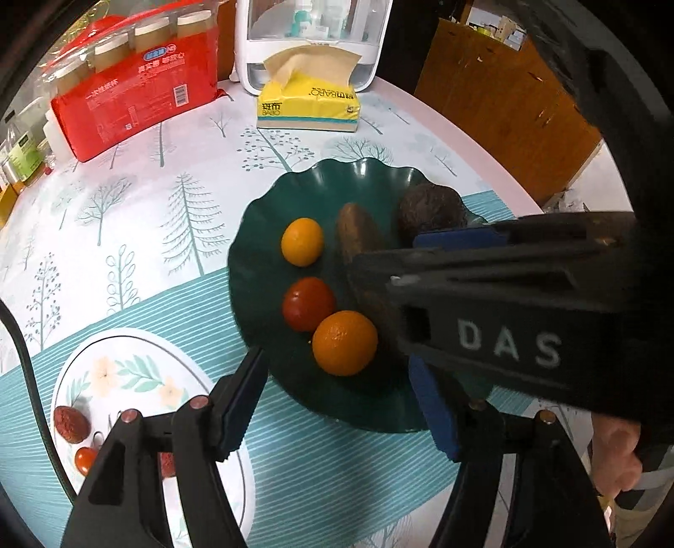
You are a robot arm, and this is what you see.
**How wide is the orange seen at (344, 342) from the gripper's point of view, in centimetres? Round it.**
4 centimetres

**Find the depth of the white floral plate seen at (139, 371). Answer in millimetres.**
142 millimetres

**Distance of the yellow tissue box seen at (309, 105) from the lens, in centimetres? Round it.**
27 centimetres

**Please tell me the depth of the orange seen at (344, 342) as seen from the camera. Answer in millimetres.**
140 millimetres

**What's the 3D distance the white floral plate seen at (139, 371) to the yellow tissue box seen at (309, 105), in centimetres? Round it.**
34 centimetres

